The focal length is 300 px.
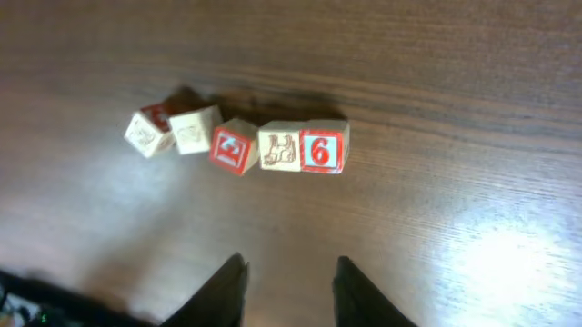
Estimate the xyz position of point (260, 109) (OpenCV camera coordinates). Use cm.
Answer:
(-2.2, -4.2, 23.3)

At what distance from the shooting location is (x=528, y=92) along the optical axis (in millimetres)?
174

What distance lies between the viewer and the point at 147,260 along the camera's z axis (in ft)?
1.16

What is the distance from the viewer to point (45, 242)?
412mm

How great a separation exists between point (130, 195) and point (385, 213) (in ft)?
0.86

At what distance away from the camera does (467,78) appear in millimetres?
181

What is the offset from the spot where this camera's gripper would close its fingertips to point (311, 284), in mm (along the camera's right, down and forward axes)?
(22, 83, 188)

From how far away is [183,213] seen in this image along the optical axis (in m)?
0.30

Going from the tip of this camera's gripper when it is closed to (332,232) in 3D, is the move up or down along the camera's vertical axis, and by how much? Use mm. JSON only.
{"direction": "down", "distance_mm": 25}

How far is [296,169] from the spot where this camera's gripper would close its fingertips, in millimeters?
117

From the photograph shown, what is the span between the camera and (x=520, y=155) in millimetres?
187

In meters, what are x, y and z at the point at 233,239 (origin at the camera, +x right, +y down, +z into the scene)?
(-0.055, 0.076, 0.294)

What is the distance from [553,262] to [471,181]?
8.2cm

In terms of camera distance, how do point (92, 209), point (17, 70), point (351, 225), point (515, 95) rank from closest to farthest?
point (515, 95) → point (351, 225) → point (17, 70) → point (92, 209)

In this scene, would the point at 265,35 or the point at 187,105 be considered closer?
the point at 265,35

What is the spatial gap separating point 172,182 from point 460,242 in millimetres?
258

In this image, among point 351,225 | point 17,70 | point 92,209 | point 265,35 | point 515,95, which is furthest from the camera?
point 92,209

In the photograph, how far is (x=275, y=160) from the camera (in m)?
0.21

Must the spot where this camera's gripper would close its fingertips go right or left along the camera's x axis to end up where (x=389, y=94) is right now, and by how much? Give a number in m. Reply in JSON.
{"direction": "right", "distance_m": 0.069}

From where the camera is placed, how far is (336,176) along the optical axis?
9.20 inches

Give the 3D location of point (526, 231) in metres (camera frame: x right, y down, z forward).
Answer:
(0.165, 0.048, 0.203)

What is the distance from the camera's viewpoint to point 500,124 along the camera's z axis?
0.605 ft

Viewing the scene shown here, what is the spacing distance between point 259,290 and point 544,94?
0.938 ft

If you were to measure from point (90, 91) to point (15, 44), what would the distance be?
9.3cm

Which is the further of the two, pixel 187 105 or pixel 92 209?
pixel 92 209

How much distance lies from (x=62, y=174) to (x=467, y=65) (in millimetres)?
417

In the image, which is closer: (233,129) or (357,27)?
(357,27)
